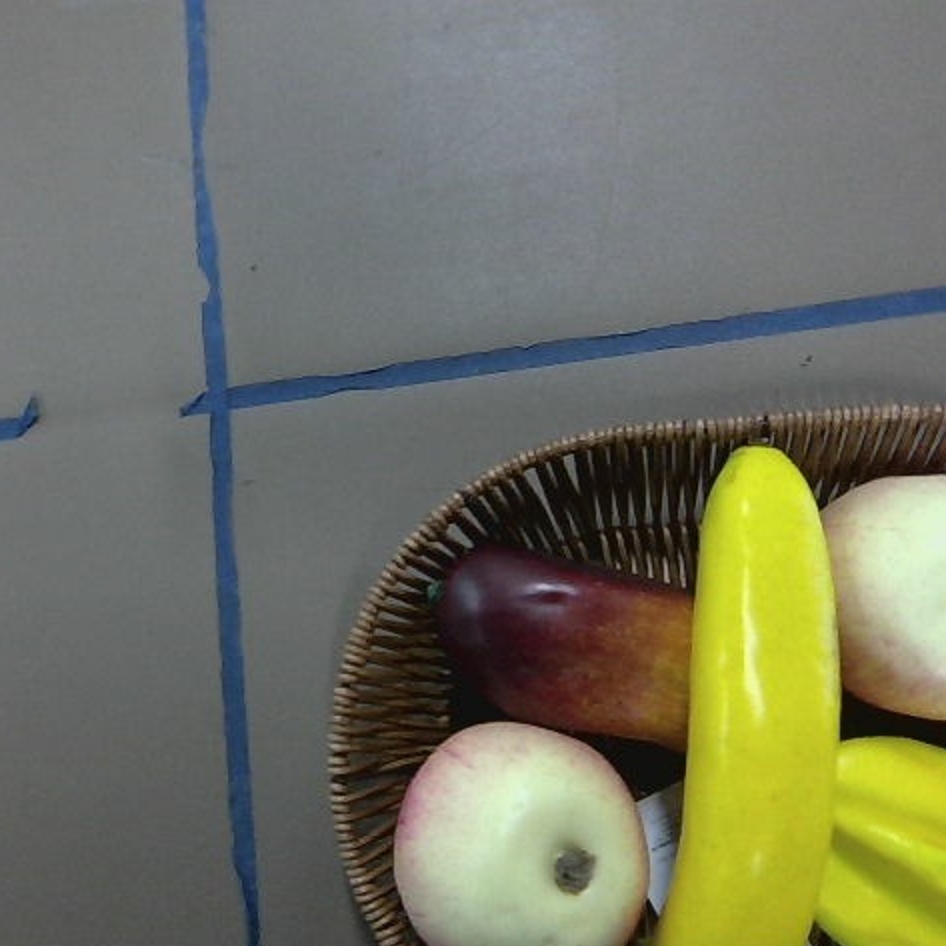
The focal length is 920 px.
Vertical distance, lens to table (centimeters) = 37.8
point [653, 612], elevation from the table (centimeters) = 6.1
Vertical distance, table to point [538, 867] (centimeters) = 8.4
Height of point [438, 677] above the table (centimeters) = 1.5
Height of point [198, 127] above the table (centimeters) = 0.0
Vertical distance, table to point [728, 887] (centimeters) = 9.7
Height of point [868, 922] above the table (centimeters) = 8.8
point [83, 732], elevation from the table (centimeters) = 0.0
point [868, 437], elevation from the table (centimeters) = 4.2
